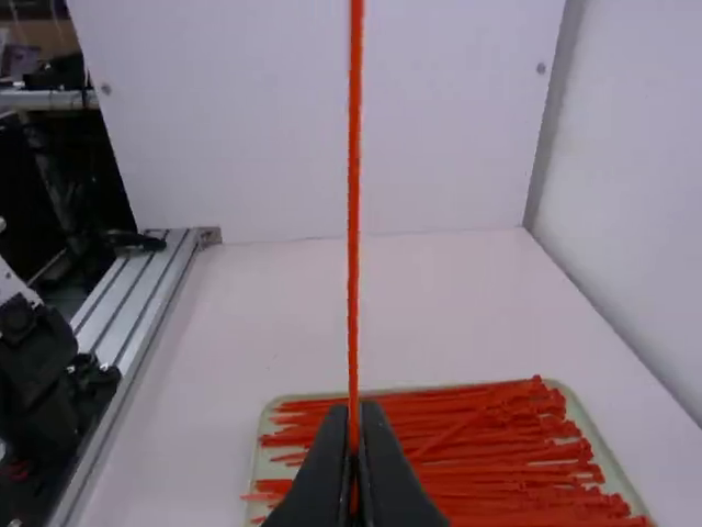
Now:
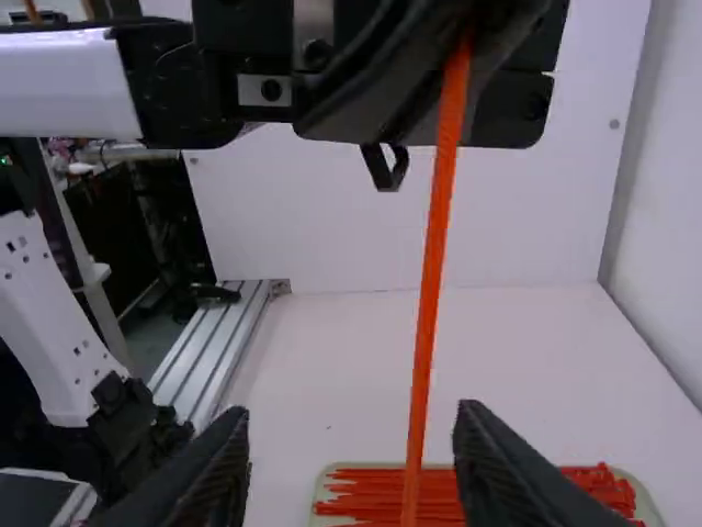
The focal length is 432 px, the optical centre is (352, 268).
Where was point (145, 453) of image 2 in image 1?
[64, 394]
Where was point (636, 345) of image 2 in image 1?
[559, 279]
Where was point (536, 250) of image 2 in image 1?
[468, 195]
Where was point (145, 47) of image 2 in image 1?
moved
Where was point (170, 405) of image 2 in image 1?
[91, 352]
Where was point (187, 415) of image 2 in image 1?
[111, 360]
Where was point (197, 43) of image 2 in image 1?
moved
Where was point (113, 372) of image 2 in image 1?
[19, 295]
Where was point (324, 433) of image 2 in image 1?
[265, 371]
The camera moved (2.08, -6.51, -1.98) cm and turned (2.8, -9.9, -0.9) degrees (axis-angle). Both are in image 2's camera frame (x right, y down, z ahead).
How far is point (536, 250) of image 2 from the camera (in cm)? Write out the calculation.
Same point in image 1: (468, 195)
Lens distortion: small
Corrected for the turn = (468, 195) rotated by (-2.8, 9.9, 0.9) degrees = (553, 215)
Disparity in y = 215 − 250 = -35 px
Pixels from centre = 215 − 268 = -53 px
Depth = (focal length × move down − pixels from centre × move ahead) ÷ disparity = (432 × (-6.51) − (-53) × (-1.98)) ÷ (-35) = (-2812.32 − 104.94) ÷ (-35) = -2917.26 ÷ (-35) = 83.4 cm
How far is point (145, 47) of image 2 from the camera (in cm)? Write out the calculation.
Same point in image 1: it moved, so can't triangulate
Depth by eye ≈ 19.6 cm
